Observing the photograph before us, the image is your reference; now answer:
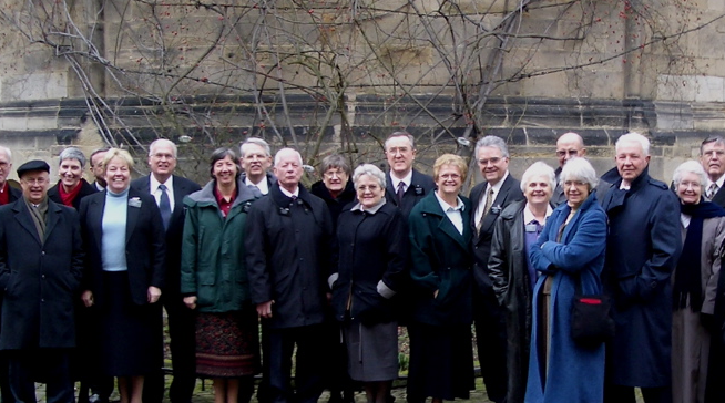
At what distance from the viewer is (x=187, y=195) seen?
743 cm

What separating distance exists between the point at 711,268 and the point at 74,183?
4226 millimetres

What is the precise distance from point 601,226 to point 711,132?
735cm

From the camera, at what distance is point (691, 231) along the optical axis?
6.26m

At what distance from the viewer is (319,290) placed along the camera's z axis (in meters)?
7.12

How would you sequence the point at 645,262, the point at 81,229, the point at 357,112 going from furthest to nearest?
the point at 357,112 > the point at 81,229 > the point at 645,262

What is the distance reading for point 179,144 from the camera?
1145 cm

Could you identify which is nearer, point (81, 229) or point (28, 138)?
point (81, 229)

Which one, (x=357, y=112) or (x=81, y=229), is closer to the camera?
(x=81, y=229)

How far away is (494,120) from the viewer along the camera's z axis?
1146 cm

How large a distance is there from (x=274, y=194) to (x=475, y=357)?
10.2 ft

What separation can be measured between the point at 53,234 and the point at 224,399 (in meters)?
1.51

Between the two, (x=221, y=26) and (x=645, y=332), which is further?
(x=221, y=26)

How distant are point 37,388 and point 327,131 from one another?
4075 millimetres

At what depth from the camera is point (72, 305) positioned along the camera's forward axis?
7.04m

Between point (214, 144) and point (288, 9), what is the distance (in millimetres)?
1531

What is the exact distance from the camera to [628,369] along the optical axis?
19.8 ft

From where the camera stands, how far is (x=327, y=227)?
7.17m

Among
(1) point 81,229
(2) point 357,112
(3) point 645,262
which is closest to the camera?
(3) point 645,262

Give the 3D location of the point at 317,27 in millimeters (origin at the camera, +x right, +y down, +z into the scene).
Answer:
(-436, -1700, 10880)

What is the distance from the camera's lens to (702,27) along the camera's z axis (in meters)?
12.3

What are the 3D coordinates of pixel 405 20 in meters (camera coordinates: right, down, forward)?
(0.43, -1.83, 11.28)

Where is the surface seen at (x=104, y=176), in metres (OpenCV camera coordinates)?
(-1.81, -0.17, 7.90)
